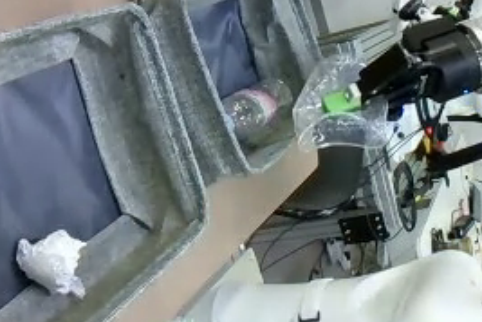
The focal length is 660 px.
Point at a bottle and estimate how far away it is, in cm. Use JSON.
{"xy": [255, 105], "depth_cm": 79.3}
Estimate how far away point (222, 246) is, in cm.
77.5
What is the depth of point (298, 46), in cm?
89.3
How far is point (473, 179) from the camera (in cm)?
289.8
